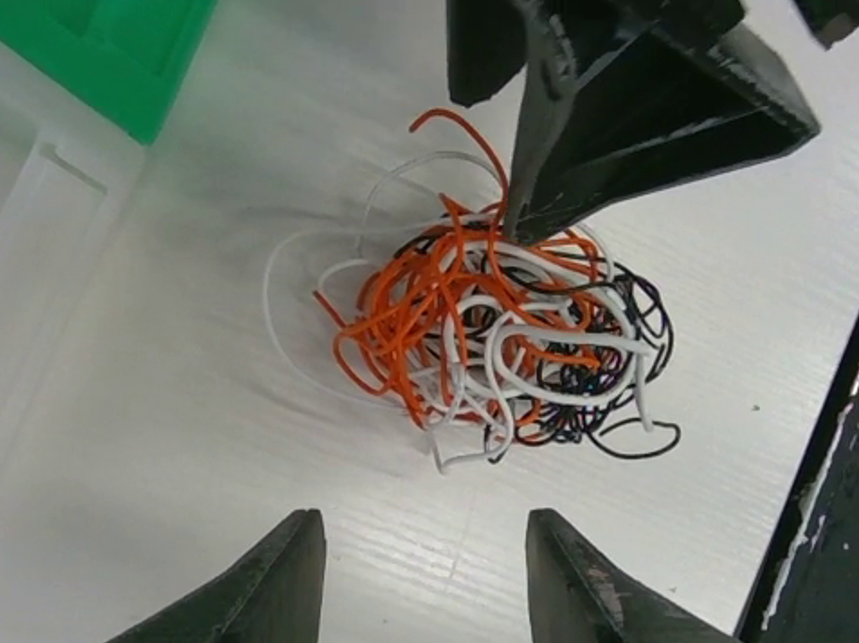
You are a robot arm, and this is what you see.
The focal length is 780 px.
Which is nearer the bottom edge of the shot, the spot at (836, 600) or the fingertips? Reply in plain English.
The spot at (836, 600) is closer to the bottom edge than the fingertips.
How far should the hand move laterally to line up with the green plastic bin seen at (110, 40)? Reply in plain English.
Taken left-right from the claw, the green plastic bin is located 7.8 cm left.
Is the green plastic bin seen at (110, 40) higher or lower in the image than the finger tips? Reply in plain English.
The green plastic bin seen at (110, 40) is higher in the image.
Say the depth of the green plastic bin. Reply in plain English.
Along the camera's viewing axis, the green plastic bin is 19.2 cm out.
